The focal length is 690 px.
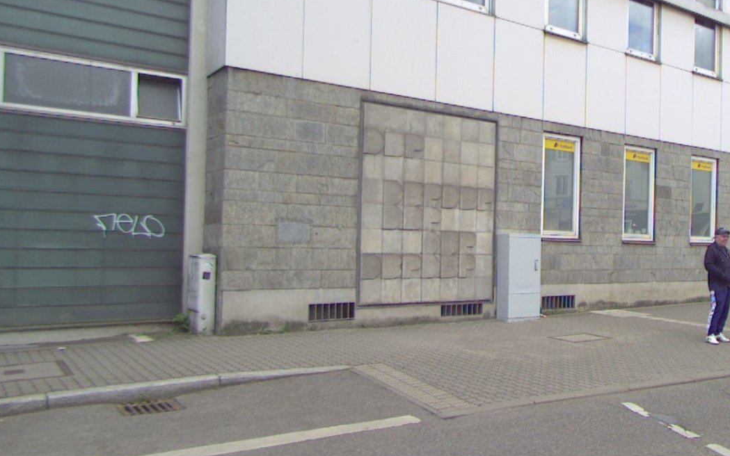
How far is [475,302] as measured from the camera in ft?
38.8

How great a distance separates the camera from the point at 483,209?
1177 cm

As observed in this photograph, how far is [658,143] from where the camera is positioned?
46.3 ft

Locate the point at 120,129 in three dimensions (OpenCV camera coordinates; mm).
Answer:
(-3295, -1291, 9993)

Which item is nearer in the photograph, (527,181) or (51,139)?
(51,139)

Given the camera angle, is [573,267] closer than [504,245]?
No

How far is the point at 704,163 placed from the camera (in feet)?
49.5

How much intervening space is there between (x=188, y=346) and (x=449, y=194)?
4.93m

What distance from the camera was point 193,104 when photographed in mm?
10304

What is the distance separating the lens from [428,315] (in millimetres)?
11218

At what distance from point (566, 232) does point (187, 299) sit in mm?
6981

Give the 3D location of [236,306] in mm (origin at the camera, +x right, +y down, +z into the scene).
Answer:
(-1714, 1029, 9740)

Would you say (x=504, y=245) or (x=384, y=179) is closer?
(x=384, y=179)

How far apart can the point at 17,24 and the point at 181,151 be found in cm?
242

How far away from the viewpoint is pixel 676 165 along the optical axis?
1440 cm

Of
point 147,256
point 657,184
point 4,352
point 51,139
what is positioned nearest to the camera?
point 4,352

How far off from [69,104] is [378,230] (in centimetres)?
445

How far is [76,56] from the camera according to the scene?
9.63 meters

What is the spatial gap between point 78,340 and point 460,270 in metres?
5.72

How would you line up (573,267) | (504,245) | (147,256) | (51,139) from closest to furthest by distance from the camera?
(51,139) → (147,256) → (504,245) → (573,267)

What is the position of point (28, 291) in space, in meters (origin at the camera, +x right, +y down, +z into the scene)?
(-4.20, 0.78, 9.43)

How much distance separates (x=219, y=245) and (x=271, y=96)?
2.12m

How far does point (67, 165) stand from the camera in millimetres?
9642
